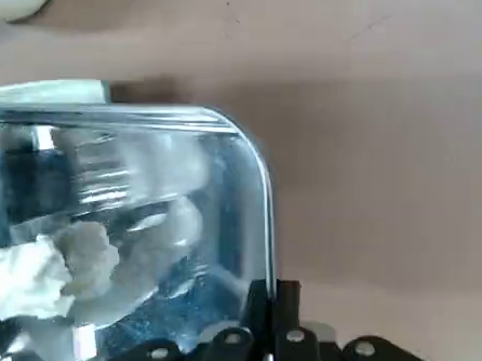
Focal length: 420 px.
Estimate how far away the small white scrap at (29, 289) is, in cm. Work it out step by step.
True size ≈ 4.0 cm
Edge pixels: (27, 243), (31, 316)
Size in the image = √((31 − 27)² + (316 − 243)²) = 73 px
Distance from the camera = focal length × true size / size in the image = 420 × 4.0 / 73 = 23.0 cm
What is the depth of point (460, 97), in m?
0.379
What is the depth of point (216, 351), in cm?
10.3
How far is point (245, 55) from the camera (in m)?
0.393
